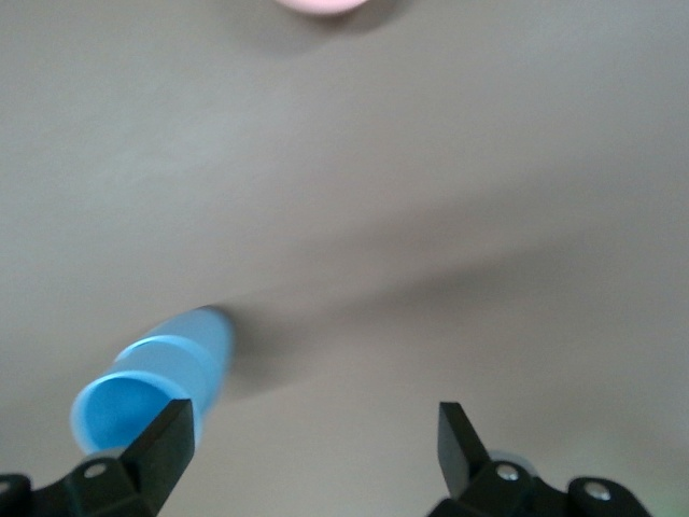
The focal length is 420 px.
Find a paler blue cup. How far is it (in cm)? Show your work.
Location: (180, 360)
Edge pixels: (89, 383), (223, 375)
Size in the image = √((223 - 89)² + (383 - 375)²) = 134 px
Real size ≈ 9.8 cm
Depth = focal length × real size / size in the image = 420 × 9.8 / 134 = 30.7 cm
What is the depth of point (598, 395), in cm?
46.0
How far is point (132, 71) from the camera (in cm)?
37.1
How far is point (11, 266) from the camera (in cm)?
40.3
